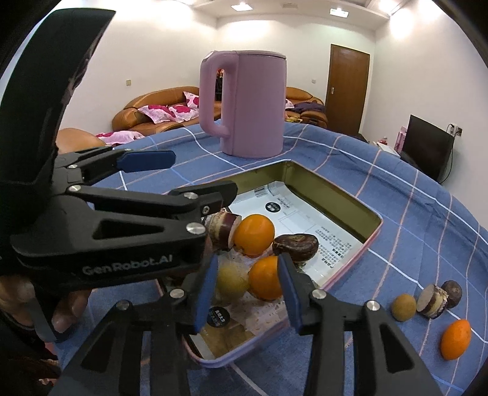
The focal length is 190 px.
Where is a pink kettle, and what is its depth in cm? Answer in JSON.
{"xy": [251, 128], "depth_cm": 32.6}
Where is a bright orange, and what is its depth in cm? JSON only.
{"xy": [255, 233], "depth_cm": 16.1}
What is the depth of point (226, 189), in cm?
12.0
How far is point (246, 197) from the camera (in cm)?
23.6
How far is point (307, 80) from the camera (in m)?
3.146
